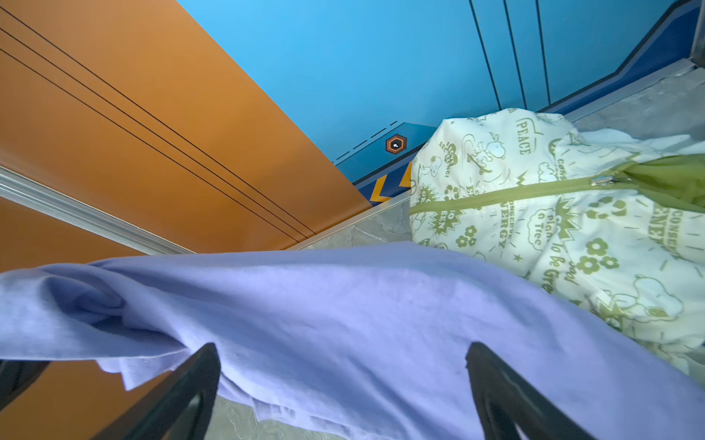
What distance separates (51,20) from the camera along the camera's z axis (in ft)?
1.091

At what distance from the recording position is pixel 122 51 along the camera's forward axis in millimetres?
367

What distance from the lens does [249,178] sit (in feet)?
1.885

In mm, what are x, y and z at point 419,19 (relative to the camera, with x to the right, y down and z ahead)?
(96, -269, 354)

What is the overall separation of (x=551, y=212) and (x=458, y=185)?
0.132m

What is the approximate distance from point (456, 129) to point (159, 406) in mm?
440

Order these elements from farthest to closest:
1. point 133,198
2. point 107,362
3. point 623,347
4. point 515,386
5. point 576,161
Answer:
point 133,198
point 576,161
point 623,347
point 107,362
point 515,386

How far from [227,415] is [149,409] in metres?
0.707

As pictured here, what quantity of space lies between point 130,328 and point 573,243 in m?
0.429

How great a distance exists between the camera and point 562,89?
43.9 cm

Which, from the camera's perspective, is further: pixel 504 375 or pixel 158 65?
pixel 158 65

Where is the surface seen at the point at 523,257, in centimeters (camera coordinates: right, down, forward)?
(20.6, 4.2, 31.2)

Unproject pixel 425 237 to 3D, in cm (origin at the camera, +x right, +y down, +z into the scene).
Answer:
(12.3, 2.7, 43.2)

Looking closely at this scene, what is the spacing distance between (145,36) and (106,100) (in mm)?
157

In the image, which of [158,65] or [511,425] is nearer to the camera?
[511,425]

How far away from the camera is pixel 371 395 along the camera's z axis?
0.839 ft

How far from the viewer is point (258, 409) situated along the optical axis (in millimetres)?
230

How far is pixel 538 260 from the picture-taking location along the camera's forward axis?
294 mm

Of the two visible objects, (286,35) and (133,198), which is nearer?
(286,35)

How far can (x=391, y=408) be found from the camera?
0.845 feet

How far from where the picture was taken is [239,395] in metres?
0.225

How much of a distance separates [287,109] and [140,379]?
40.5 centimetres

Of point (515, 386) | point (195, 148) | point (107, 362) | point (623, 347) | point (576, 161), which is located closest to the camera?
point (515, 386)
